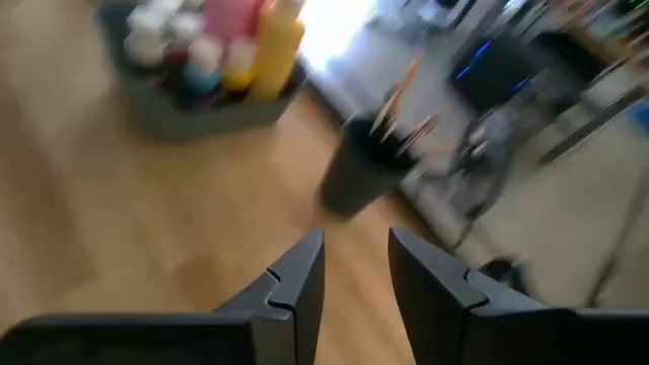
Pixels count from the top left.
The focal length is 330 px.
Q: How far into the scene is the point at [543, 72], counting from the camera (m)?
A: The point at [543, 72] sits about 2.376 m away.
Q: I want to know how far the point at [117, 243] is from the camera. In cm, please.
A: That's 27.6 cm.
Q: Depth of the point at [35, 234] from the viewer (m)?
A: It's 0.256 m away.
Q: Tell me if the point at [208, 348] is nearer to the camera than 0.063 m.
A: yes
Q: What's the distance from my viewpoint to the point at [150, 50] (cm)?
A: About 31.5 cm.
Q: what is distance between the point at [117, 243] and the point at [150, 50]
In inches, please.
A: Best guess: 7.3 in.
